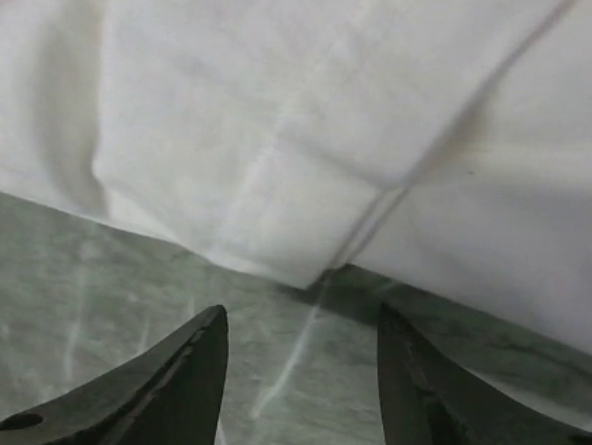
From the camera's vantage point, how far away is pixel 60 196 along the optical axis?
151 mm

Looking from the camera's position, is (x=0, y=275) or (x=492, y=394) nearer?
(x=492, y=394)

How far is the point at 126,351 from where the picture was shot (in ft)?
0.697

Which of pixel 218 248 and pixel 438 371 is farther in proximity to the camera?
pixel 218 248

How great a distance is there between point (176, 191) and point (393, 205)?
0.174ft

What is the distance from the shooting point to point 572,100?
0.343ft

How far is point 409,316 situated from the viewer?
145mm

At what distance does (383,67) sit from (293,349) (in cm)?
9.1

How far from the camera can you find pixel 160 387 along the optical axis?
91 millimetres

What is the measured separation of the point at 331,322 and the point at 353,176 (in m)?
0.050

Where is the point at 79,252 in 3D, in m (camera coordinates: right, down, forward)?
(-0.076, 0.011, 0.199)

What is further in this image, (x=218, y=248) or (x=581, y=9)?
(x=218, y=248)

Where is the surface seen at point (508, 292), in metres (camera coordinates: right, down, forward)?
(0.049, 0.016, 0.127)

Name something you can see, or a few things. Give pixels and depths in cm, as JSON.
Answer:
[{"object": "folded white hem", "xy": [280, 196], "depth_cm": 13.4}]

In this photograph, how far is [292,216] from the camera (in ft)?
0.445

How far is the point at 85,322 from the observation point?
0.711 ft

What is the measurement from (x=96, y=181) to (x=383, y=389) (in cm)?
9.1

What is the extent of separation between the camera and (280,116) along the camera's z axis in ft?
0.408
